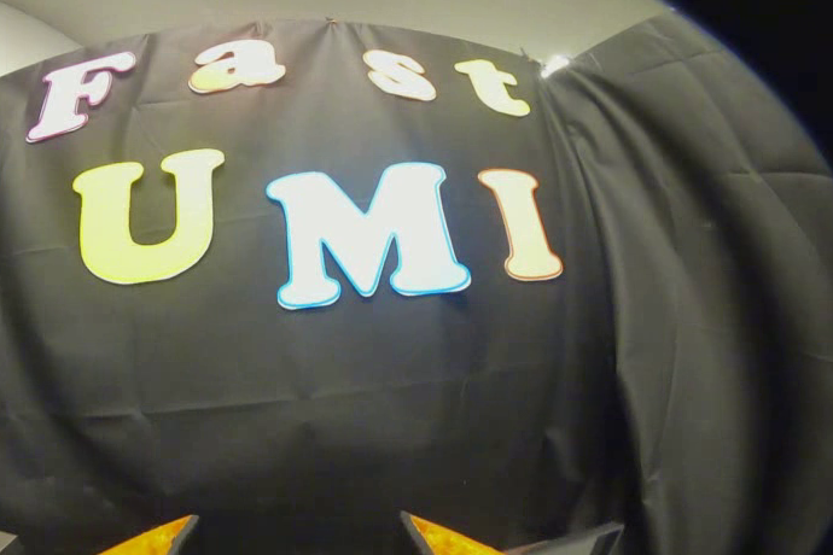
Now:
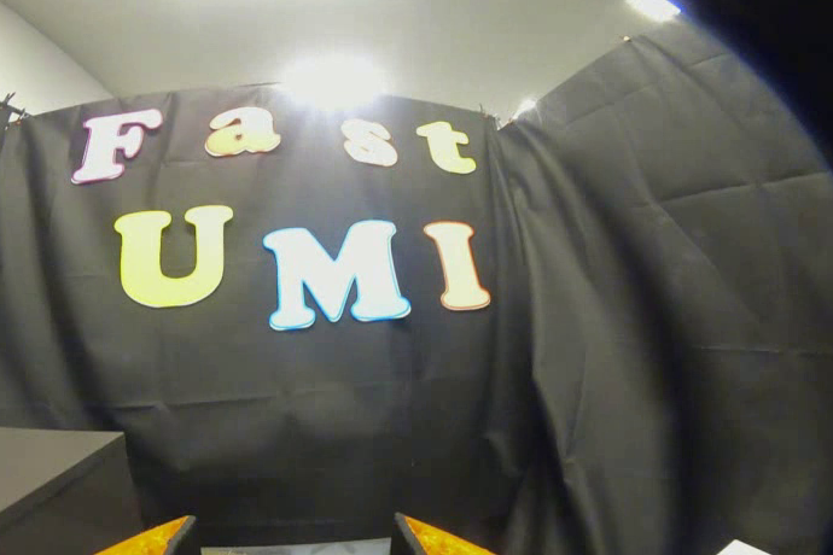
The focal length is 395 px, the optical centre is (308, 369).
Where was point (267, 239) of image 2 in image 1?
[272, 188]
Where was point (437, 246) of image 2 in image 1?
[496, 198]
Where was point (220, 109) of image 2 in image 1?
[208, 44]
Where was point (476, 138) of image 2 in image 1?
[524, 80]
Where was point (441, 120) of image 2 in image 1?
[481, 58]
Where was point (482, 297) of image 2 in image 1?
[553, 265]
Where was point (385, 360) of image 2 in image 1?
[435, 348]
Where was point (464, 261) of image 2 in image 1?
[529, 218]
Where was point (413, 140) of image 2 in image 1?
[452, 76]
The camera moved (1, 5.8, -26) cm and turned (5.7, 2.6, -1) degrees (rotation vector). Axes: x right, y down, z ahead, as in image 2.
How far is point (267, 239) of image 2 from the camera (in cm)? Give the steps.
In image 1: (272, 188)
Lens distortion: too large to triangulate
Depth ≈ 96.6 cm
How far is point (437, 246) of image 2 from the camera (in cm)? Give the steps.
In image 1: (496, 198)
Lens distortion: too large to triangulate
Depth ≈ 100.5 cm
